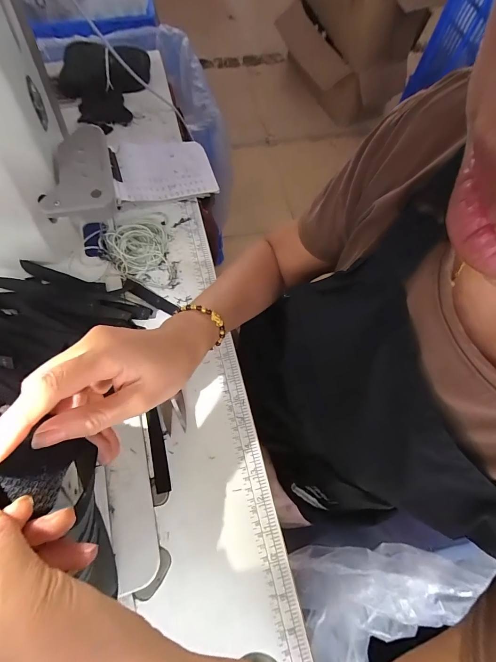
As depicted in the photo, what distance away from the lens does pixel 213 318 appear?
0.913 feet

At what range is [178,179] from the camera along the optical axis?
1.442 ft

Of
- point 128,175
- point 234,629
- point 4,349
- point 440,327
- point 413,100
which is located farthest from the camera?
point 128,175

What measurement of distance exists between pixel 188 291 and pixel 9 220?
0.193m

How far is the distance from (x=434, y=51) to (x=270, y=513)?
1322mm

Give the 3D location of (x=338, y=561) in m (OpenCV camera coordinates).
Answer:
(0.119, 0.302, 0.411)

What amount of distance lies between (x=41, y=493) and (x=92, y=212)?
0.263m

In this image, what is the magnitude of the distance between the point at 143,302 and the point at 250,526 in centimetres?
26.9

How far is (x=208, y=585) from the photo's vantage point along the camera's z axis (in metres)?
0.289

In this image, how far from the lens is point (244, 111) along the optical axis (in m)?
1.327

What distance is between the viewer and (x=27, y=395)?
162mm

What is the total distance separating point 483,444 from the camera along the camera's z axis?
0.175 metres

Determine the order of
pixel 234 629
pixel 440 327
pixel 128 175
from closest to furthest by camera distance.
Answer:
pixel 440 327, pixel 234 629, pixel 128 175

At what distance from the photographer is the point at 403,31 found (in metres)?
1.178

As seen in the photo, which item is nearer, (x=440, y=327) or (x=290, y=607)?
(x=440, y=327)

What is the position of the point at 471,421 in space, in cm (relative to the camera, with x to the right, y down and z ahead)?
(12.7, 5.1, 17.7)

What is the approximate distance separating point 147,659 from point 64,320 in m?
0.293

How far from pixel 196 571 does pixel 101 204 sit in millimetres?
368

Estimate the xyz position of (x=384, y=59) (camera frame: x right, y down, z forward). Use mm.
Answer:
(540, -1075, 1241)

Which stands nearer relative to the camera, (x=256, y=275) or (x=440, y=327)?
(x=440, y=327)

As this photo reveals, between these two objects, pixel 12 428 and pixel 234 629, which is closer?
pixel 12 428

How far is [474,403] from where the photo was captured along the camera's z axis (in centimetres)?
17.2

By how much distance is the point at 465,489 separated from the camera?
18.3 cm
